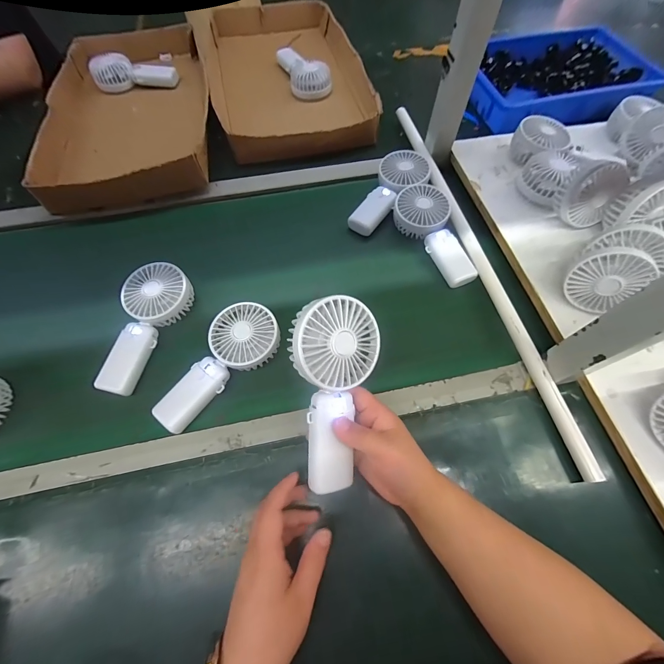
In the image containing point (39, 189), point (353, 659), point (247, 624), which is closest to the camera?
point (247, 624)

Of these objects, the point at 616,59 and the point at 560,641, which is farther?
the point at 616,59

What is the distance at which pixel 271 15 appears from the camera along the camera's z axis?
30.70 inches

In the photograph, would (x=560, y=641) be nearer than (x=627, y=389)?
Yes

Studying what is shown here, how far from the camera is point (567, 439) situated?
0.364 m

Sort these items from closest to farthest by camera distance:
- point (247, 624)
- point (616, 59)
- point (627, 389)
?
point (247, 624) → point (627, 389) → point (616, 59)

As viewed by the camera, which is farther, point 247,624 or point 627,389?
point 627,389

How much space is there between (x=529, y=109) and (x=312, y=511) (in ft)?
2.494

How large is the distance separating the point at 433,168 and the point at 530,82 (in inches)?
15.00

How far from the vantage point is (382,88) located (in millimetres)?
720

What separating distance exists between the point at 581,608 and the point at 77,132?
96.3cm

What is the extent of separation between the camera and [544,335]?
0.435 metres

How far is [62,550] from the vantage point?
322 millimetres

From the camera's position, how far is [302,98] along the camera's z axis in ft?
2.252

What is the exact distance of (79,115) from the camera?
0.614m

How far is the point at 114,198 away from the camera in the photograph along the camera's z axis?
1.762 ft

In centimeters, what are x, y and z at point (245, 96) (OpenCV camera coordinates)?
(-18.9, -51.7, 69.3)

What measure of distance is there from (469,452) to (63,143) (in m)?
0.831

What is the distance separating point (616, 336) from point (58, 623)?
591mm

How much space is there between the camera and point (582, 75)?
0.672 meters

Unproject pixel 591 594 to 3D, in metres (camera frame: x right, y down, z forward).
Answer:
(0.217, 0.219, 0.264)

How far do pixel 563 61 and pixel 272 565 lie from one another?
3.508 feet

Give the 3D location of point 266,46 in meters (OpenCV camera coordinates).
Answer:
(-0.163, -0.710, 0.786)
